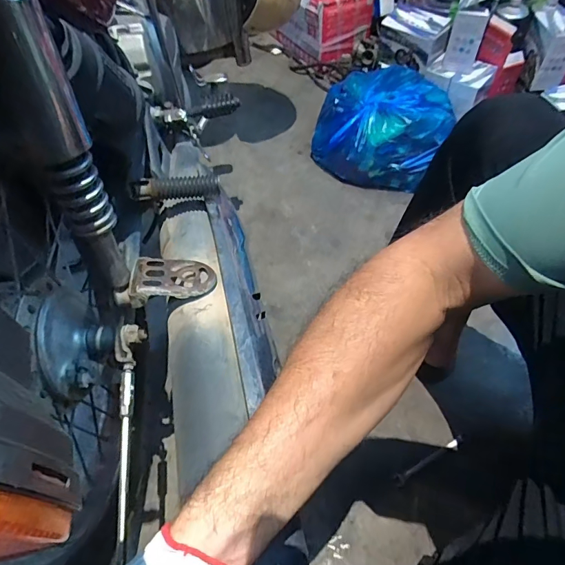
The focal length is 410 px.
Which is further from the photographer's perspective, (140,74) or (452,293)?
(140,74)

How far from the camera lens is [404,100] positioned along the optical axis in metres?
1.02

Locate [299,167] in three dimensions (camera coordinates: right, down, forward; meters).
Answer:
(0.047, -0.320, 1.155)

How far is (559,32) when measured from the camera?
42.57 inches

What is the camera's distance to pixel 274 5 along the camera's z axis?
0.90 m

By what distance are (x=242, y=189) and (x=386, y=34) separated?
629mm

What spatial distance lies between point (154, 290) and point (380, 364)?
0.907 feet

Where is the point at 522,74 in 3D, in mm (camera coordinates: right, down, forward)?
(681, -588, 1182)

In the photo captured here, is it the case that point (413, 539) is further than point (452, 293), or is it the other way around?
point (413, 539)

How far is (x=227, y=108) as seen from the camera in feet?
2.69

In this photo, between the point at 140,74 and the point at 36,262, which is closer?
the point at 36,262

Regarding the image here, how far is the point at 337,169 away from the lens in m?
1.11

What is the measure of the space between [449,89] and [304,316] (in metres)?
0.79

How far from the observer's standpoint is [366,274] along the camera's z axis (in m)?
0.28

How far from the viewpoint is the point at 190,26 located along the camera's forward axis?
3.041 ft

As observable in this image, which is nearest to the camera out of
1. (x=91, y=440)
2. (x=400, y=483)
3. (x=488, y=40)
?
(x=91, y=440)

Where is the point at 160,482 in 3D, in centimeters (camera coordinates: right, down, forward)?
(-20.7, 34.1, 68.9)

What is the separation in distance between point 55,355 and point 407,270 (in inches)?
14.83

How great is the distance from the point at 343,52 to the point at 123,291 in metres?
1.31

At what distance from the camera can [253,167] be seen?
1.15 meters

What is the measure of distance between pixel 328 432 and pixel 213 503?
82mm

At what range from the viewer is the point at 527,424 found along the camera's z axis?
27.95 inches

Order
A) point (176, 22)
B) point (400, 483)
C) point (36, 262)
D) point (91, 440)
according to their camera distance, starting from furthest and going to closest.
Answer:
point (176, 22) → point (400, 483) → point (91, 440) → point (36, 262)
